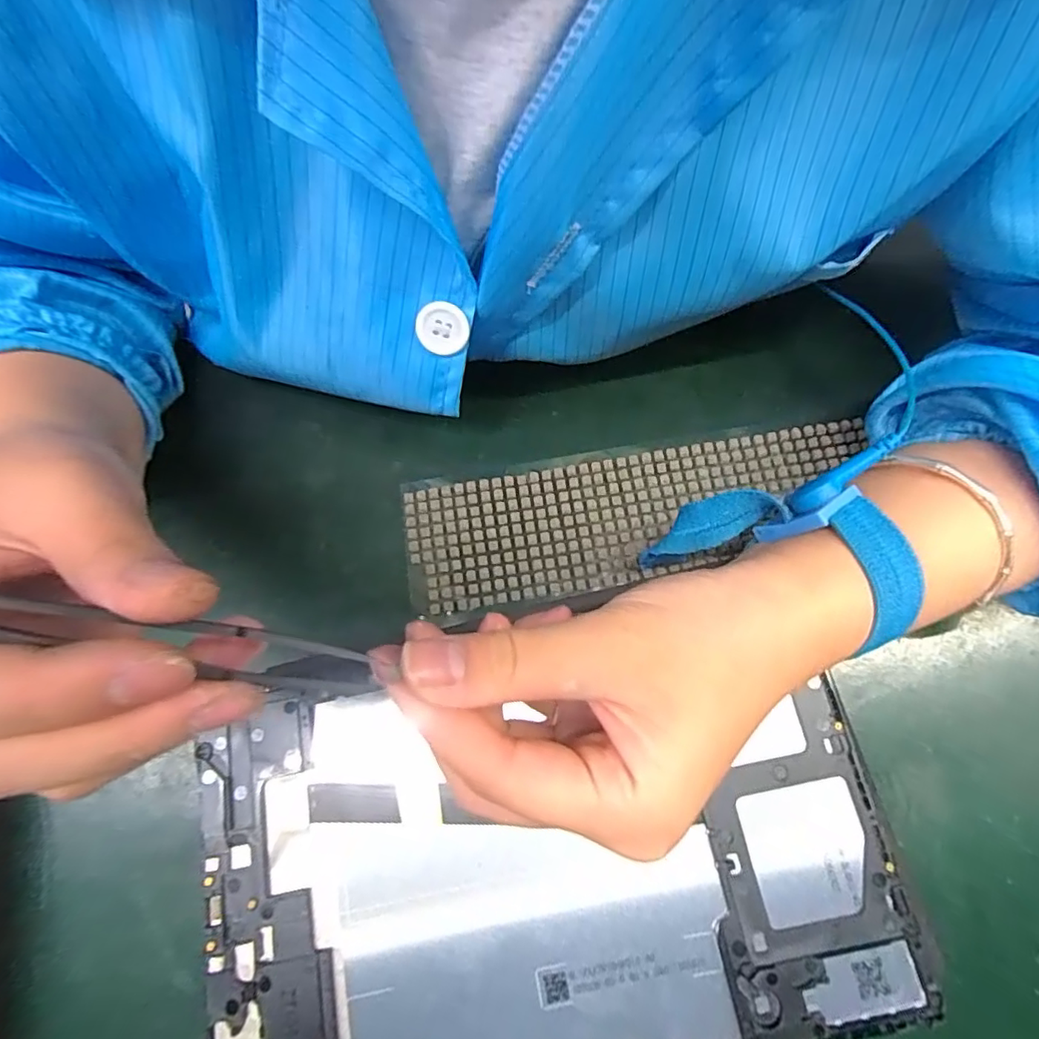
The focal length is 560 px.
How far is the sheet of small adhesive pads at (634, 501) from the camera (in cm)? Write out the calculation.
Edge pixels: (402, 525), (861, 448)
True size ≈ 21.2 cm
Size in the image = √((861 - 402)² + (525 - 448)²) = 465 px
Depth = focal length · true size / size in the image = 560 · 21.2 / 465 = 25.5 cm
